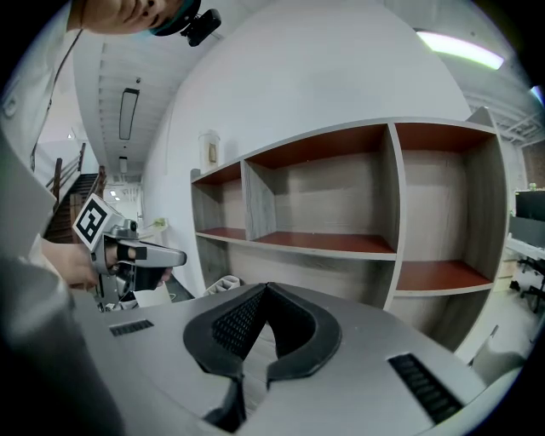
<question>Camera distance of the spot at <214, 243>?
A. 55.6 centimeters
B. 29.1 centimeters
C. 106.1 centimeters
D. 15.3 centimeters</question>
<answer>A</answer>
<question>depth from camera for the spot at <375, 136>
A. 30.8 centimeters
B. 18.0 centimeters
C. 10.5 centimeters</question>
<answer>B</answer>
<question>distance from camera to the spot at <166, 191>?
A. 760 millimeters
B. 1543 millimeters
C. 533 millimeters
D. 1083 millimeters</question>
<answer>D</answer>
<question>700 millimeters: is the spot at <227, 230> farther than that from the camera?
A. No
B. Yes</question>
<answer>A</answer>
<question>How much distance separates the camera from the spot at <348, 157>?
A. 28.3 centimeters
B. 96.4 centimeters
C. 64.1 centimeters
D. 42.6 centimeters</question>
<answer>A</answer>
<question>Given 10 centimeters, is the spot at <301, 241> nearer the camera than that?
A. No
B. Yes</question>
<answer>A</answer>
